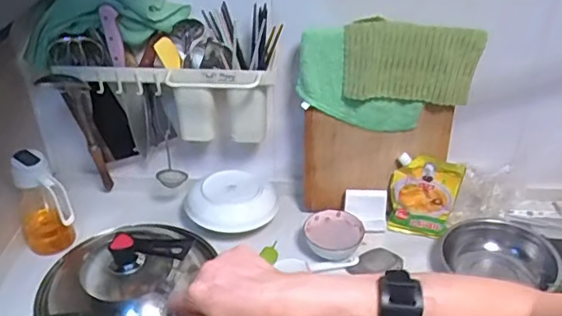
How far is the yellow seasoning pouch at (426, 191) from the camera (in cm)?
103.5
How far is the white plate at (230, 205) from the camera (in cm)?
106.4
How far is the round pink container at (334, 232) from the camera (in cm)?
102.0
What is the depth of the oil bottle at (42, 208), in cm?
98.7
